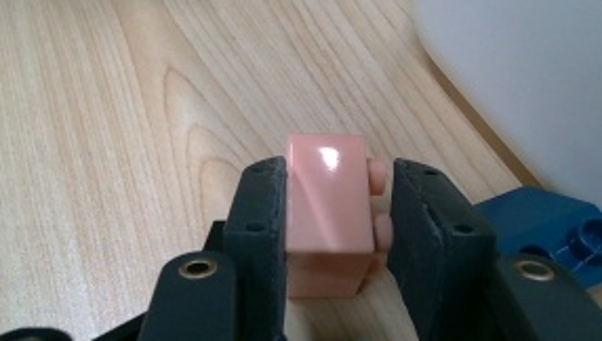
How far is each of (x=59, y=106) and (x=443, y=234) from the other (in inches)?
5.83

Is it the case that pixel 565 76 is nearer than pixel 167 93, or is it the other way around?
pixel 565 76

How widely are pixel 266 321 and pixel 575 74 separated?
0.276 ft

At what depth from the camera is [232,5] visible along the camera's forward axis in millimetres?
193

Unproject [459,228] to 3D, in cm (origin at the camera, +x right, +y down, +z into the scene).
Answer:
(2.7, 1.0, 7.6)

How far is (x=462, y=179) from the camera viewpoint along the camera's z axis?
14.1 centimetres

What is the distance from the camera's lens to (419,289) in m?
0.08

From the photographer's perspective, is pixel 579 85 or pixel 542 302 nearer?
pixel 542 302

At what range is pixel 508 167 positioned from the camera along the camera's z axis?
14.3 centimetres

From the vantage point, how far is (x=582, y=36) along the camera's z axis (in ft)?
0.31

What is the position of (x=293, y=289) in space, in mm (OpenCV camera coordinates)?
(-2, 31, 119)

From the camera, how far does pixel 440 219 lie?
7.8 centimetres

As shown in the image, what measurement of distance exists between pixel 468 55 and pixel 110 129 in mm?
120

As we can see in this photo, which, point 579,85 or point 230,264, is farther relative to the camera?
point 579,85

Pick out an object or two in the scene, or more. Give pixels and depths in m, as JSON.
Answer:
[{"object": "white bin", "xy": [594, 57], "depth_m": 0.094}, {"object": "pink block", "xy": [329, 213], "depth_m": 0.096}]

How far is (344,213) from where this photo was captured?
96 mm

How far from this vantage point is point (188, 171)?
0.15 metres

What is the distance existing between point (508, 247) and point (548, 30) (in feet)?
0.16
